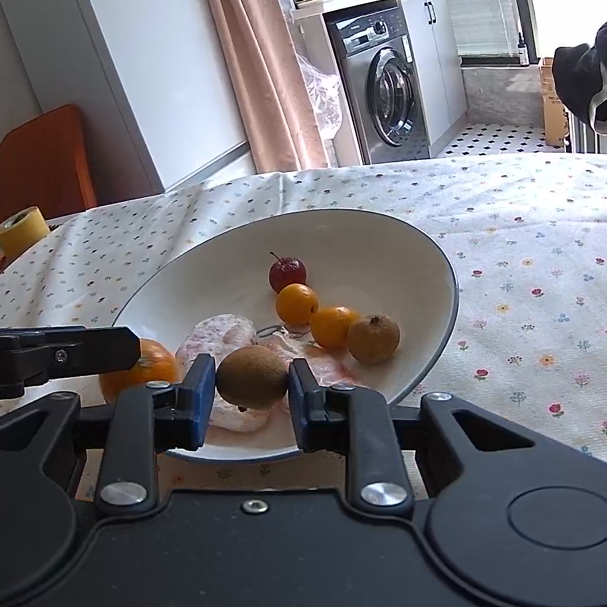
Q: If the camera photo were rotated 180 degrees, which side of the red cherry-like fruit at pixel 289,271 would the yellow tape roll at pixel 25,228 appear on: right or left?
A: Right.
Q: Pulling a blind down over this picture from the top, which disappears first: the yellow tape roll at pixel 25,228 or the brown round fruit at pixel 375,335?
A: The yellow tape roll.
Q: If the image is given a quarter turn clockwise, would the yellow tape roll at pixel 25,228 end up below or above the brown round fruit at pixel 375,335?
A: Above.
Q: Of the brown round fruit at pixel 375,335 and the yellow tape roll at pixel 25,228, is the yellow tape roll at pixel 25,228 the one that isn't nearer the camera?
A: Yes.
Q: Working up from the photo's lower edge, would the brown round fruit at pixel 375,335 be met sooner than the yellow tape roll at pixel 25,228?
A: Yes.
